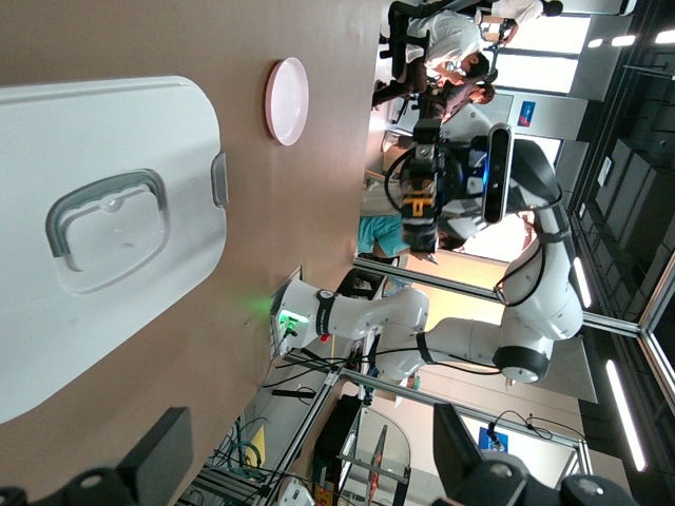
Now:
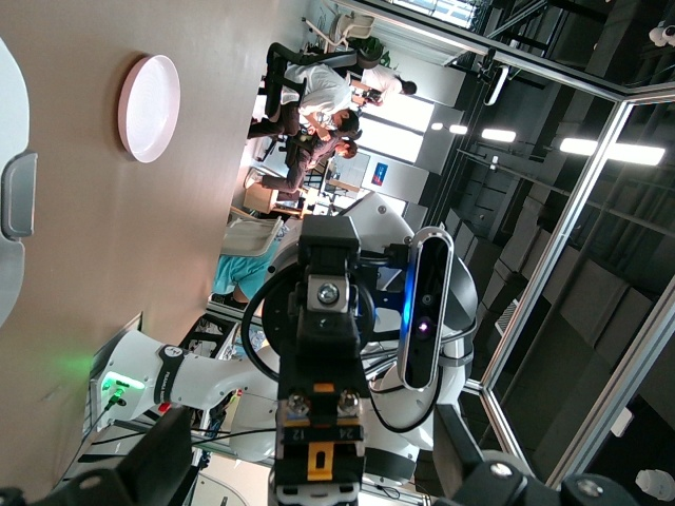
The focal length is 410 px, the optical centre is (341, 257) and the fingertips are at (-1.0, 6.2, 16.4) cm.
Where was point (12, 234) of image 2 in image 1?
[218, 203]
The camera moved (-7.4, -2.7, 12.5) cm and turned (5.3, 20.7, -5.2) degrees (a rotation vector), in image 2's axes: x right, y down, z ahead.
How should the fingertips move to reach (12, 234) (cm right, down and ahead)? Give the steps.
Match in image 1: (218, 203)
Lens distortion: small, but the point shifts too little to triangulate reliably
Estimated depth ≈ 28.6 cm
Right of the camera ≈ -23.3 cm
Down from the camera ≈ -1.6 cm
Offset = (right, down, depth) − fingertips = (-23.3, -1.6, 28.6) − (-1.0, 6.2, 16.4) = (-22.3, -7.8, 12.2) cm
Between the fingers? no
